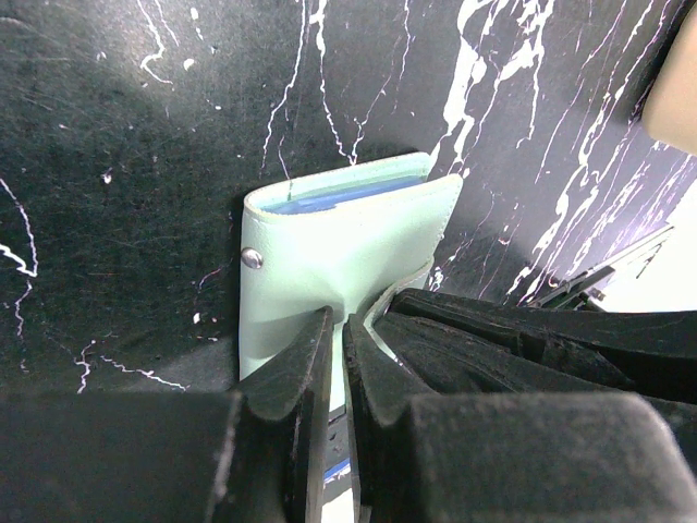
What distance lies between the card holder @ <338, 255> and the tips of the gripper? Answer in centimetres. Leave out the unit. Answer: 3.0
